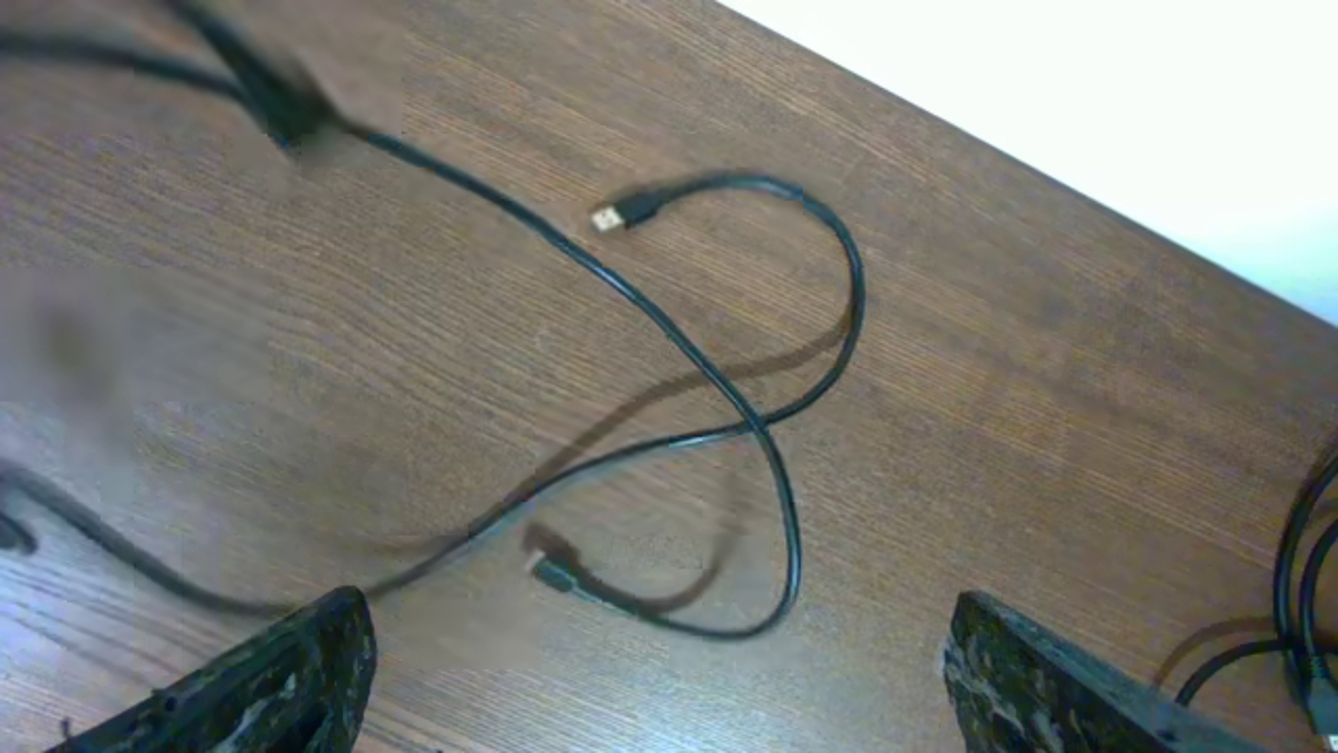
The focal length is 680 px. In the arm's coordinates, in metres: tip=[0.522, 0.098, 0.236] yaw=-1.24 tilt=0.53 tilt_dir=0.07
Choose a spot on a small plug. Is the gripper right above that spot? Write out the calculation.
Small plug: at (555, 569)
Spot straight below the gripper: (591, 483)
Error right in the image ≈ -0.017 m
Error up in the image ≈ -0.042 m
Image right, in the arm's axes = (cos(yaw), sin(yaw)) = (cos(-1.24), sin(-1.24)) = (0.325, -0.946)
Image up, in the arm's axes = (-sin(yaw), cos(yaw)) = (0.946, 0.325)
Move = error right × image right + error up × image up = -0.017 × (0.325, -0.946) + (-0.042) × (0.946, 0.325) = (-0.045, 0.002) m
Goal = tip + move = (0.522, 0.098) + (-0.045, 0.002) = (0.477, 0.100) m
Distance to move = √((-0.045)² + 0.002²) = 0.045 m
Lined up (within 0.02 m)? 0.045 ≥ 0.02, so no
